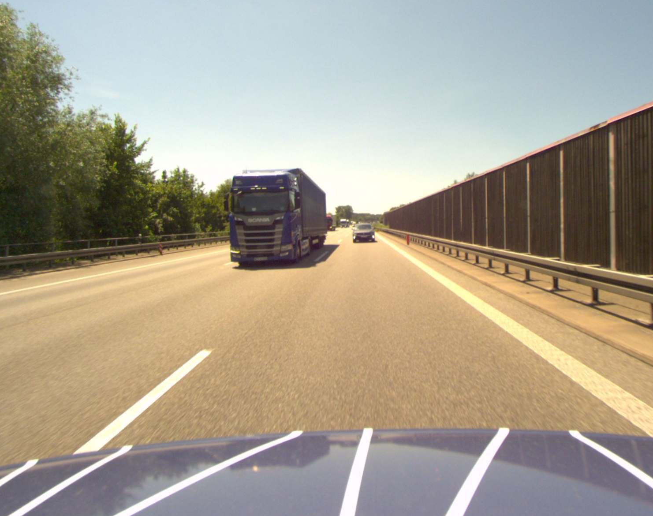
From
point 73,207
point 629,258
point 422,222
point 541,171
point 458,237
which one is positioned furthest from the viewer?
point 422,222

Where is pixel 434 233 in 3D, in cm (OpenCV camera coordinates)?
(750, -171, 2644)

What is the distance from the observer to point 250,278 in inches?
512

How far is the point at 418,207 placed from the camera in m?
34.1

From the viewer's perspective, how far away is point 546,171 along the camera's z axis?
992 centimetres

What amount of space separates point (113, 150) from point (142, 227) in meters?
5.58

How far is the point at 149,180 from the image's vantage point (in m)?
32.4

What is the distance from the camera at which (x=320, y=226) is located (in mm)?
25518

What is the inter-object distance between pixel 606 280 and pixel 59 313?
11.2m

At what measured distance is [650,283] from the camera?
6.36m

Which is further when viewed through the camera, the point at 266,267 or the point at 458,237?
the point at 458,237

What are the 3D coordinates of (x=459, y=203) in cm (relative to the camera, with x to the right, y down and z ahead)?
(679, -277, 1937)

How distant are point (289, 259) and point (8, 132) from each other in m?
14.9

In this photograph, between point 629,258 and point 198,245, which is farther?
point 198,245

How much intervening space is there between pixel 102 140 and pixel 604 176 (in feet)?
95.7

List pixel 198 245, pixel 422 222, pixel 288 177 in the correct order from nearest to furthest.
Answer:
pixel 288 177 < pixel 422 222 < pixel 198 245

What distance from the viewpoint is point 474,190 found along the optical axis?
16.6 m

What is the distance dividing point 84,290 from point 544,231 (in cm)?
1300

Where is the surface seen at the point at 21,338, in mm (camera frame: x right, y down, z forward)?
(-4789, 1238, 7116)

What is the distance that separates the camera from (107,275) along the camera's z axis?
16.3m

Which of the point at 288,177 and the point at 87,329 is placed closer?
the point at 87,329

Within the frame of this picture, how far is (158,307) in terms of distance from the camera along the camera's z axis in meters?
9.14

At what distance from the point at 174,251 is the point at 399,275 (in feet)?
68.7
